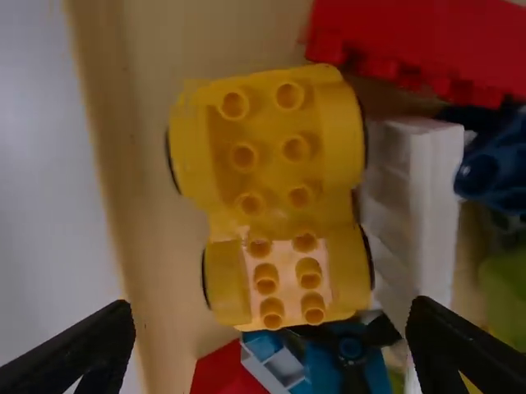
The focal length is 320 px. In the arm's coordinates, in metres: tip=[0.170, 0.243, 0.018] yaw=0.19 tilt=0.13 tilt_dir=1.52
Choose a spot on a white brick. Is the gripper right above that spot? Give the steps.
White brick: at (424, 197)
Going straight down, the gripper lands at: (269, 283)
Offset right in the picture ≈ 0.046 m
Offset up in the picture ≈ 0.033 m
Picture right, in the arm's axes = (cos(yaw), sin(yaw)) = (cos(0.19), sin(0.19)) = (0.982, 0.189)
Picture up, in the arm's axes = (-sin(yaw), cos(yaw)) = (-0.189, 0.982)
Move = offset right × picture right + offset up × picture up = 0.046 × (0.982, 0.189) + 0.033 × (-0.189, 0.982) = (0.039, 0.041) m
Target = tip + move = (0.170, 0.243) + (0.039, 0.041) = (0.209, 0.284) m
Distance to move = √(0.039² + 0.041²) = 0.057 m
Lined up (within 0.02 m)? 0.057 ≥ 0.02, so no
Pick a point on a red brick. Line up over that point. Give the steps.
Red brick: at (412, 42)
Going straight down, the gripper lands at: (269, 283)
Offset right in the picture ≈ 0.040 m
Offset up in the picture ≈ 0.076 m
Picture right, in the arm's axes = (cos(yaw), sin(yaw)) = (cos(0.19), sin(0.19)) = (0.982, 0.189)
Picture up, in the arm's axes = (-sin(yaw), cos(yaw)) = (-0.189, 0.982)
Move = offset right × picture right + offset up × picture up = 0.040 × (0.982, 0.189) + 0.076 × (-0.189, 0.982) = (0.025, 0.082) m
Target = tip + move = (0.170, 0.243) + (0.025, 0.082) = (0.195, 0.325) m
Distance to move = √(0.025² + 0.082²) = 0.086 m
Lined up to begin with (within 0.02 m)? 0.086 ≥ 0.02, so no
